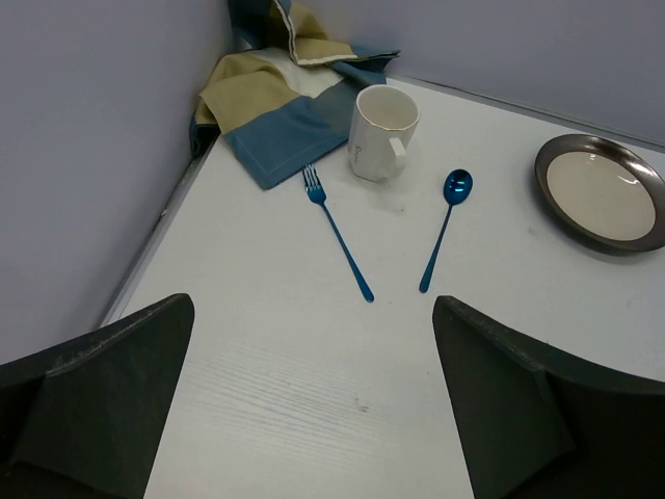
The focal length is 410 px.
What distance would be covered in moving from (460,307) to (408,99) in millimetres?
456

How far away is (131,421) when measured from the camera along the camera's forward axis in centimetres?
10.3

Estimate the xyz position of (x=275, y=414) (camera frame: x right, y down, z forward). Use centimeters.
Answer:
(-5.4, 16.2, 41.5)

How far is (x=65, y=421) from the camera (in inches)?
3.06

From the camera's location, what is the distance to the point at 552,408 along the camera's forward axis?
0.07 metres

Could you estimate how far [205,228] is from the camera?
1.696ft

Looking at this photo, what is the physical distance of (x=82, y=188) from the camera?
39.1 cm

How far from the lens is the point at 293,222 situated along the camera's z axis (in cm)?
53.6

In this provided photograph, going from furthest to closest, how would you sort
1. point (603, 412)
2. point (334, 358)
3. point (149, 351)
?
1. point (334, 358)
2. point (149, 351)
3. point (603, 412)

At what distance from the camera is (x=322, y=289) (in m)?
0.49

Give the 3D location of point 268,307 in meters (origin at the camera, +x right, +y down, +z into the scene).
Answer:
(-0.069, 0.059, 0.473)

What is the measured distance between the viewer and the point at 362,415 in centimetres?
42.4

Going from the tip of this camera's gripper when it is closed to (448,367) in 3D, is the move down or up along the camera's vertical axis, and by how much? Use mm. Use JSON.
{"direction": "down", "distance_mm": 19}

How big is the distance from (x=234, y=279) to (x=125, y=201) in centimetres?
15.5

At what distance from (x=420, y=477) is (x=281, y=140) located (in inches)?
18.26

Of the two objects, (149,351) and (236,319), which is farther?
(236,319)

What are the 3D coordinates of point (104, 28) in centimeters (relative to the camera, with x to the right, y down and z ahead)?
(-20.1, -20.5, 36.1)

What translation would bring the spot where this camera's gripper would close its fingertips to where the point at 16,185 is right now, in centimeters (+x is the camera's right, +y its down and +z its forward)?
(-23.9, -7.2, 16.4)

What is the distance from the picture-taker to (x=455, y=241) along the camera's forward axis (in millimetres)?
550

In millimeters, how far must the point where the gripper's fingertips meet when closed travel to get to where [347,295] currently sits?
345

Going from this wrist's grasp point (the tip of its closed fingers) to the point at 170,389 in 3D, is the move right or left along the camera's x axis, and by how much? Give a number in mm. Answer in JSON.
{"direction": "left", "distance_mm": 45}

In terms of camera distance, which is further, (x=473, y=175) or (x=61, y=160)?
(x=473, y=175)

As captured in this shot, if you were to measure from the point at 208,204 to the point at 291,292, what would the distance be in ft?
0.55

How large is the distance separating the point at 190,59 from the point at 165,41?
0.07 metres

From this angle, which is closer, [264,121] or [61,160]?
[61,160]

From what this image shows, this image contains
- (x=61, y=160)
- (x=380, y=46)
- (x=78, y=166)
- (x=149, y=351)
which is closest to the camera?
(x=149, y=351)

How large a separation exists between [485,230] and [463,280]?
9.3 cm
